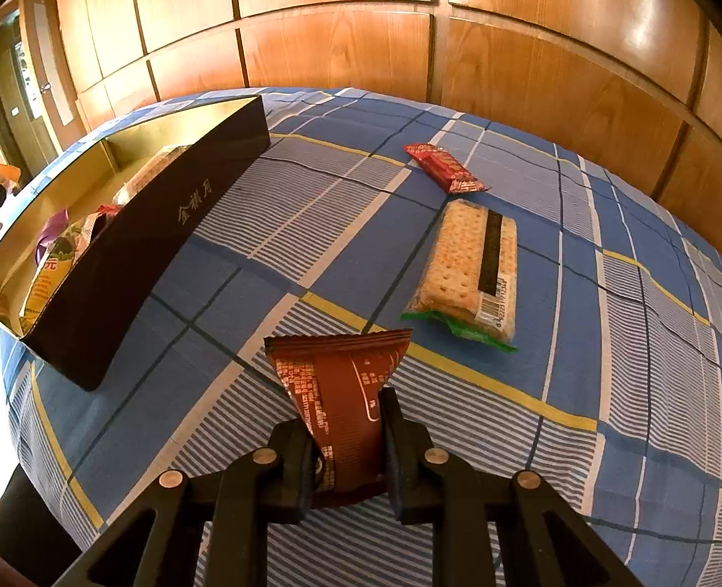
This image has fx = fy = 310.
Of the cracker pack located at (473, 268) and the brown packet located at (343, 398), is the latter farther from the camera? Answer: no
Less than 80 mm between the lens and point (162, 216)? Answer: no
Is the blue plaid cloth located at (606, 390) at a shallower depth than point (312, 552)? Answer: no
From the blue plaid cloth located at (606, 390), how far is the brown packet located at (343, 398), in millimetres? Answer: 144
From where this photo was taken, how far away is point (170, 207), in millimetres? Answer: 158
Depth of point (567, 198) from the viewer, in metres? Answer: 0.236
